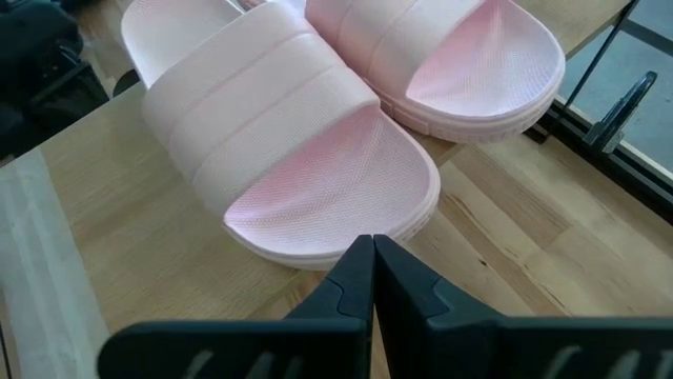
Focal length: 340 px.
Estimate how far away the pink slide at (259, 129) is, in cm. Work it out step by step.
Actual span ≈ 8.9 cm
Edge pixels: (194, 186), (341, 60)
Apparent span = √((341 − 194)² + (186 − 60)²) = 194 px
Distance = focal length × actual span / apparent span = 340 × 8.9 / 194 = 15.6 cm
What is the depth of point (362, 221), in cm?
15.4
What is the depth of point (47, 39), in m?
0.285
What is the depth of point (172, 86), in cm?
15.4
